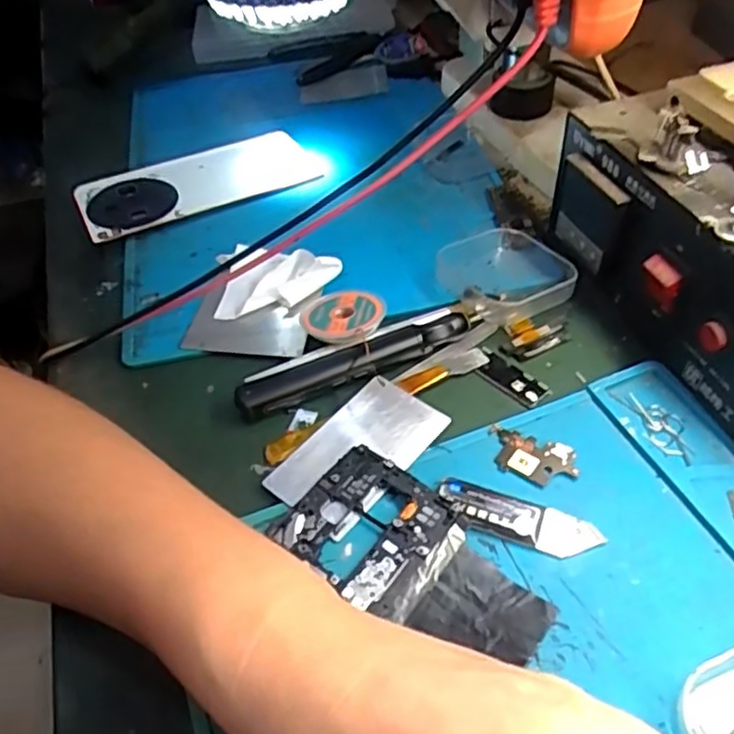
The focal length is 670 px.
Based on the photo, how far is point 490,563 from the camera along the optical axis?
26.4 cm

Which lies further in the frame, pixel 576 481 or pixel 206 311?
pixel 206 311

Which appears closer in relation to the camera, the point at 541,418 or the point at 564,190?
the point at 541,418

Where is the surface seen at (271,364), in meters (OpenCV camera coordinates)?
(-0.049, -0.001, 0.345)

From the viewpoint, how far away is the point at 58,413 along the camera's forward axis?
26.6 centimetres

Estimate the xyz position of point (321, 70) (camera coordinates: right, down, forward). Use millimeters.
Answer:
(-38, -252, 565)

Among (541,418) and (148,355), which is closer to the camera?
(541,418)

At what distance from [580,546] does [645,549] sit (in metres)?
0.025

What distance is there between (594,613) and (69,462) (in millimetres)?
201

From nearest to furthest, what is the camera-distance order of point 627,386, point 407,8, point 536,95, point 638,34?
point 627,386 < point 536,95 < point 638,34 < point 407,8

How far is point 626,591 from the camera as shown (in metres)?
0.254

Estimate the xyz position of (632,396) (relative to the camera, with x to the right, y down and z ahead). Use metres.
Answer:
(0.125, 0.014, 0.316)

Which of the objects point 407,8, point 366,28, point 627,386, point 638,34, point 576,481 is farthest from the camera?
point 407,8

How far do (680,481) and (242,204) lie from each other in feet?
1.012

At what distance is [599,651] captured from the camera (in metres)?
0.240

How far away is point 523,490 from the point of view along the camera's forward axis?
0.285 metres

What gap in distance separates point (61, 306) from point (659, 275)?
0.314 m

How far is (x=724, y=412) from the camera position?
0.289m

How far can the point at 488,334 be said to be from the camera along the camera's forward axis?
0.356 m

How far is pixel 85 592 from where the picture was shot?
0.744 ft

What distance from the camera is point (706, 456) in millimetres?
290

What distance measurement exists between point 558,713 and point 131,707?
15.1 cm

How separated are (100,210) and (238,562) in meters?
0.316
